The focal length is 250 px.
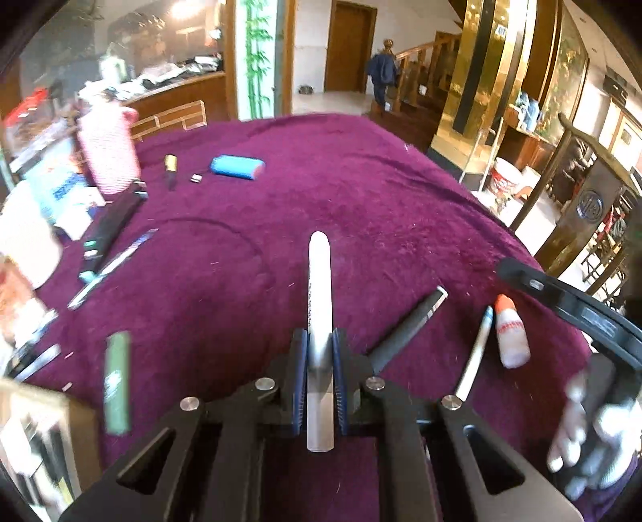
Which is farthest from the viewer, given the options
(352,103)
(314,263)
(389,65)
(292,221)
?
(352,103)

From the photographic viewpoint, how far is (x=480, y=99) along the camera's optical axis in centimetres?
122.3

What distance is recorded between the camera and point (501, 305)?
183mm

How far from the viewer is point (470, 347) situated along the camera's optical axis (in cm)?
17.4

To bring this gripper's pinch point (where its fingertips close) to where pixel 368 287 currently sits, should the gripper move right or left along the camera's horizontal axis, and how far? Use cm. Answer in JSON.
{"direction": "right", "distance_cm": 4.2}

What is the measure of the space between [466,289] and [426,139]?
8.405 feet

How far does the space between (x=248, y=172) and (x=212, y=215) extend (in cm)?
8.3

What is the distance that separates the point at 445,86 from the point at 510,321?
11.435 ft

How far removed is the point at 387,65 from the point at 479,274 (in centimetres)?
302.3

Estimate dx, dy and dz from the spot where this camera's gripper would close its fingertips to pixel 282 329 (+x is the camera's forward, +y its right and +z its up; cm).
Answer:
(4.7, -2.7, -0.9)

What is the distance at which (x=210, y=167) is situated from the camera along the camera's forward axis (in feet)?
1.057

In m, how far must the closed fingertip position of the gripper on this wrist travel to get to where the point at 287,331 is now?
0.053

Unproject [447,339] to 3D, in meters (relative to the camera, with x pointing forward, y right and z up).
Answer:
(0.179, 0.106, -0.057)

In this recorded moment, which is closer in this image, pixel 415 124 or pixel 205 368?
pixel 205 368

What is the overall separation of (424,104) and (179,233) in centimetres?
338.0

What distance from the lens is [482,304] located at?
20.2cm

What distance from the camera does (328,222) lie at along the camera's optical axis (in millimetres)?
256

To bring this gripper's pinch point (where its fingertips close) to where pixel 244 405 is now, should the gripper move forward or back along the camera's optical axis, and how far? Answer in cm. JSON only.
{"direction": "back", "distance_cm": 6.8}

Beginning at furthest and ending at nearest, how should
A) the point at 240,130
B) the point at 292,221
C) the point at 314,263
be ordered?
1. the point at 240,130
2. the point at 292,221
3. the point at 314,263

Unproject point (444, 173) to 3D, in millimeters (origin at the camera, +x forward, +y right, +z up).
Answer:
(355, 210, 163)

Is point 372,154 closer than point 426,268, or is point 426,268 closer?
point 426,268

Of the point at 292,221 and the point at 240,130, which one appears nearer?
the point at 292,221

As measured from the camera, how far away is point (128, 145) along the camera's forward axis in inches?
10.02

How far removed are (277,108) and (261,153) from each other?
0.923 metres

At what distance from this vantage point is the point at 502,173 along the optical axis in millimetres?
1617

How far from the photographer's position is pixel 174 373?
145 mm

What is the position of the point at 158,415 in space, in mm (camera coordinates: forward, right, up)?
(123, -113, -101)
